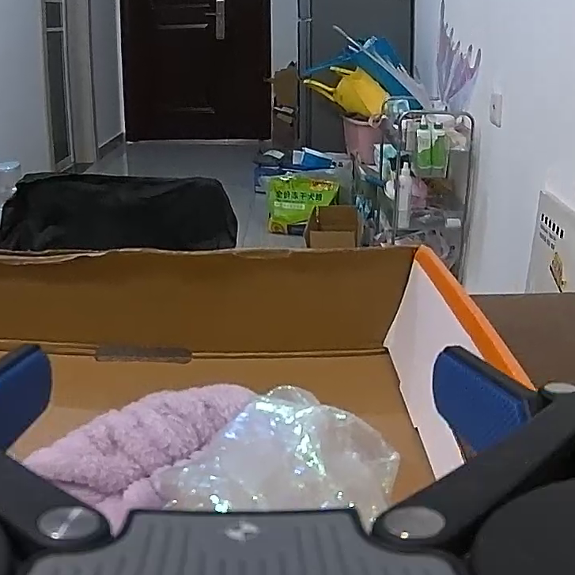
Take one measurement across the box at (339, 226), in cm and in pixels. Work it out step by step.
Real size ≈ 19.8 cm
Opposite edges: (306, 226), (361, 226)
Apparent size = 361 - 306 = 55 px
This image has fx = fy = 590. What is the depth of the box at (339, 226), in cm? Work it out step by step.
Depth = focal length × real size / apparent size = 590 × 19.8 / 55 = 212.4 cm
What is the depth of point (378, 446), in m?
0.156
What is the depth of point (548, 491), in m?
0.058
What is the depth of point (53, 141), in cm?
343.7
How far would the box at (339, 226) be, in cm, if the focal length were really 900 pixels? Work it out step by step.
Depth = focal length × real size / apparent size = 900 × 19.8 / 55 = 324.0 cm
